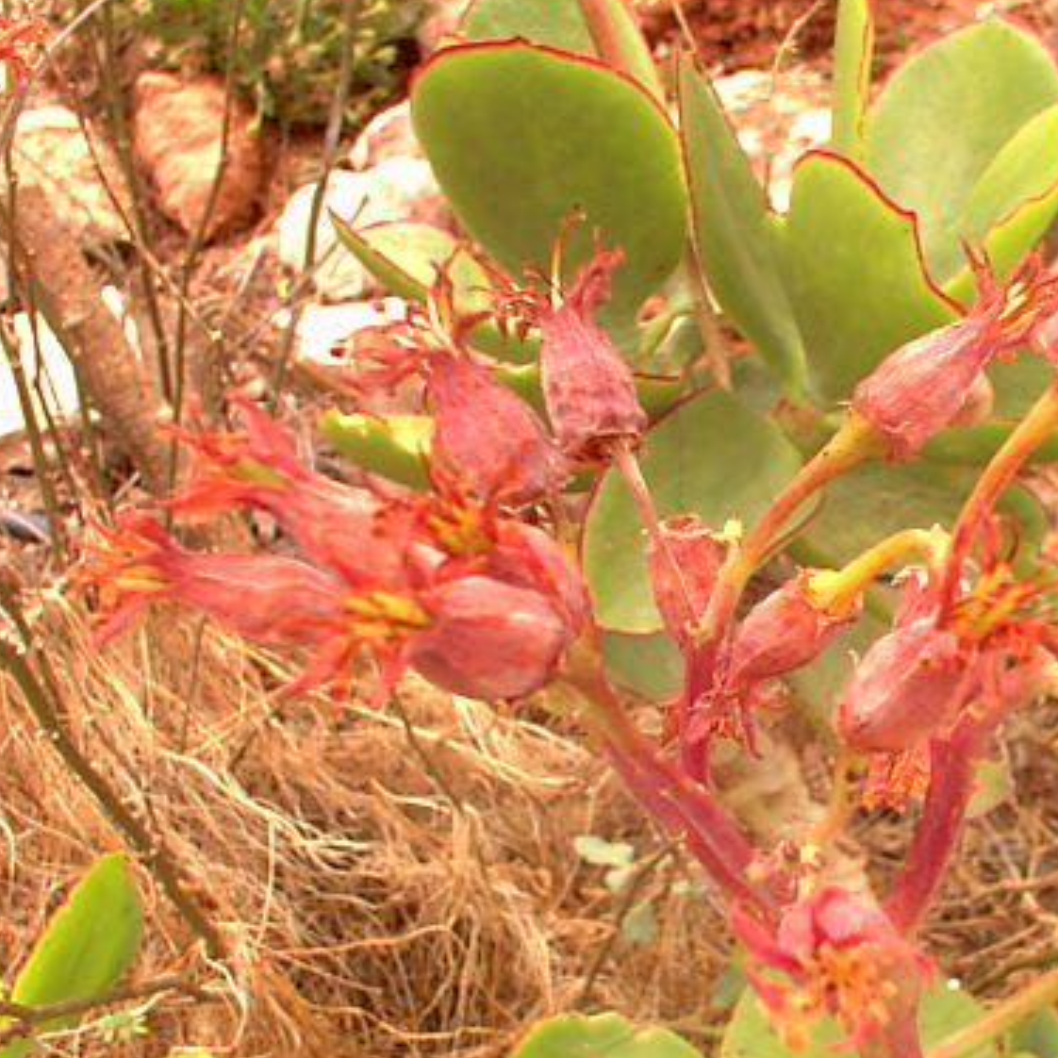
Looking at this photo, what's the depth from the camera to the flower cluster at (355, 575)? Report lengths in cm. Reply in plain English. Roughly 51.6 centimetres.
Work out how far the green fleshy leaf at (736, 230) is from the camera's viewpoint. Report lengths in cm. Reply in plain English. Looks like 70.5 centimetres.
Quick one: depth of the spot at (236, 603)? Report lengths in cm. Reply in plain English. 53.1 centimetres, roughly.
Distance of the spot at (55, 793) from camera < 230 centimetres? Yes.
